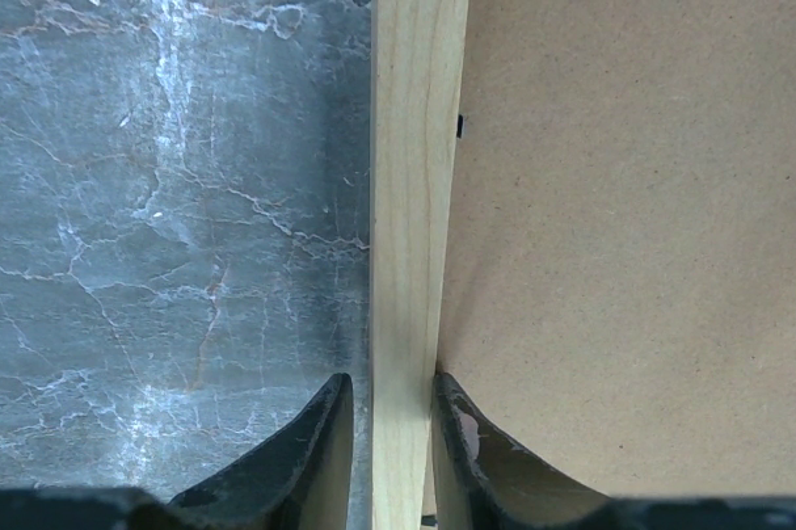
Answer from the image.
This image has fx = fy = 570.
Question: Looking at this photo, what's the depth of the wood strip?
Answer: Roughly 102 millimetres.

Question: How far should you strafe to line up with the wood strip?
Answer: 6 millimetres to the right.

